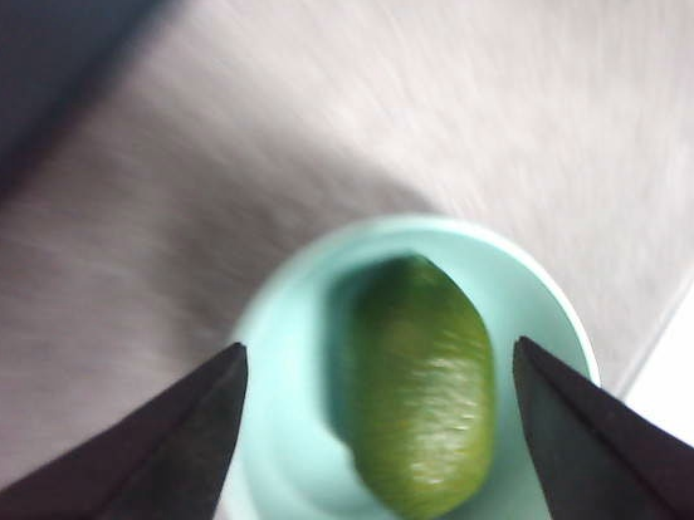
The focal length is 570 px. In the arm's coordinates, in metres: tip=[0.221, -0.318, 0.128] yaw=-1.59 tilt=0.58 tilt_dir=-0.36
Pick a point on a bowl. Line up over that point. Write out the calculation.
Bowl: at (291, 470)
Going straight down, the gripper lands at: (335, 345)
Gap right in the image: about -0.013 m
Gap up in the image: about -0.043 m
Image right, in the arm's axes = (cos(yaw), sin(yaw)) = (cos(-1.59), sin(-1.59)) = (-0.019, -1.000)
Image up, in the arm's axes = (-sin(yaw), cos(yaw)) = (1.000, -0.019)
Move = gap right * image right + gap up * image up = -0.013 * (-0.019, -1.000) + (-0.043) * (1.000, -0.019) = (-0.043, 0.014) m
Target = tip + move = (0.221, -0.318) + (-0.043, 0.014) = (0.178, -0.304) m
Distance to move = sqrt((-0.043)^2 + 0.014^2) = 0.045 m
Already lined up (within 0.02 m)? 0.045 >= 0.02, so no
